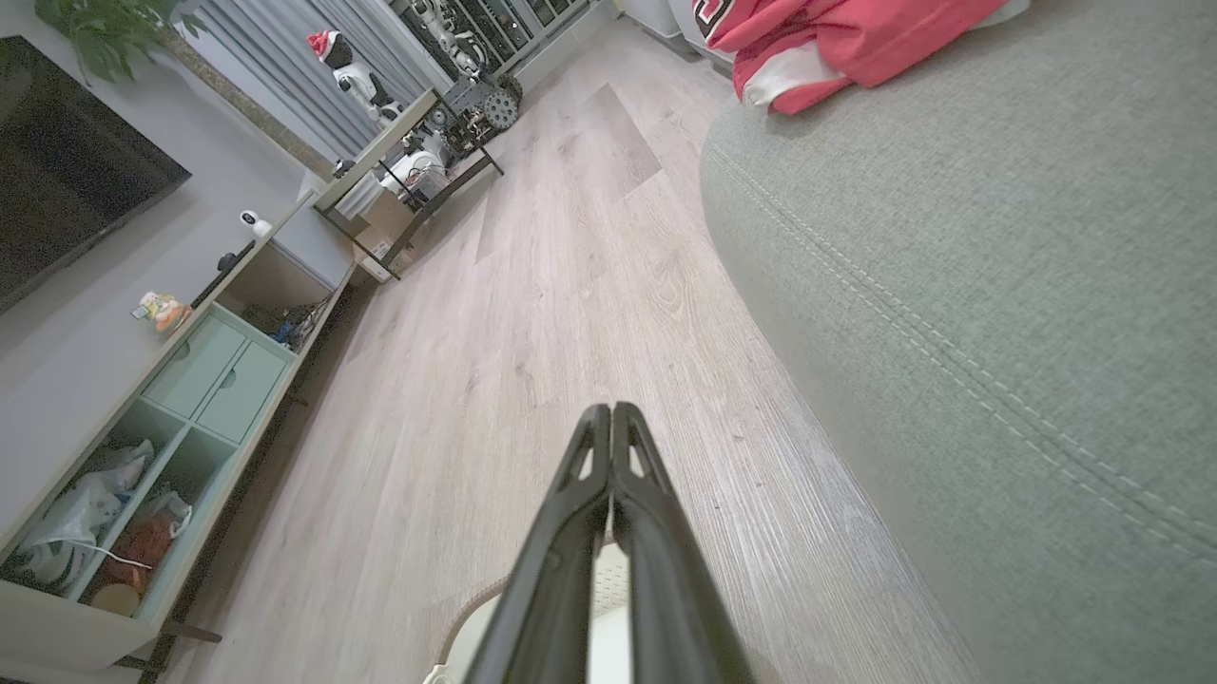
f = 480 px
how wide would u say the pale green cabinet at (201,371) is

134 mm

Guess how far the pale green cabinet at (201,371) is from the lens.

1471 mm

